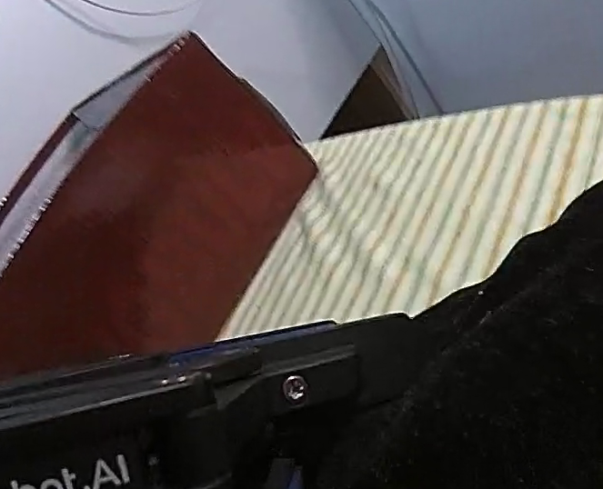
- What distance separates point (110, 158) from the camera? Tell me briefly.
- I'd say 8.7 in.
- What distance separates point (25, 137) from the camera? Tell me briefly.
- I'd say 15.3 in.
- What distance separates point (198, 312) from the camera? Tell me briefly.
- I'd say 10.0 in.
